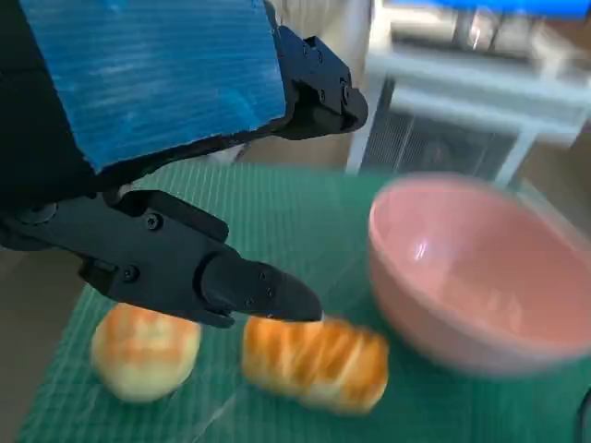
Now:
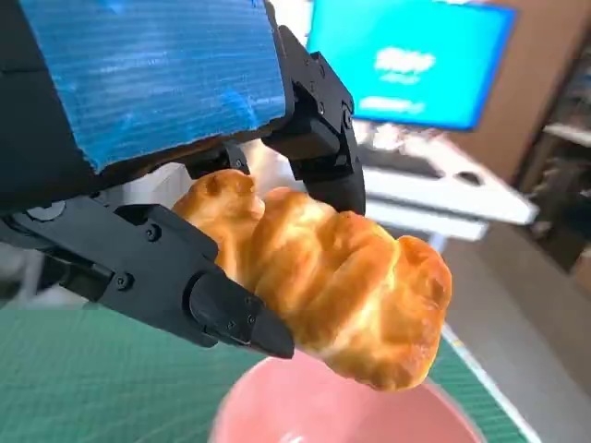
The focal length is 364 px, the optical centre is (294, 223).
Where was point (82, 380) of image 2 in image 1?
[233, 208]
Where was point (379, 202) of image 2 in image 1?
[467, 97]
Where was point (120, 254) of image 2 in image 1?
on the gripper
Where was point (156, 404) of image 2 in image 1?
[293, 228]
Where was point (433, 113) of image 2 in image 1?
out of view
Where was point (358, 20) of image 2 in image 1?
out of view
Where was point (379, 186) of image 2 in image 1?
[470, 79]
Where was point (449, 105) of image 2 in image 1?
out of view
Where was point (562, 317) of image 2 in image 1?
out of view
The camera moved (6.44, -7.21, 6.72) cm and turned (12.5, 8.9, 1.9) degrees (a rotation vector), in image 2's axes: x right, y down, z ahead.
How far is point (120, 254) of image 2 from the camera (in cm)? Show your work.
Match in image 1: it moves with the camera, so can't triangulate
Depth ≈ 7.7 cm
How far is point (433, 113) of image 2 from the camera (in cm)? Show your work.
Match in image 1: out of view, so can't triangulate
Depth ≈ 109.9 cm
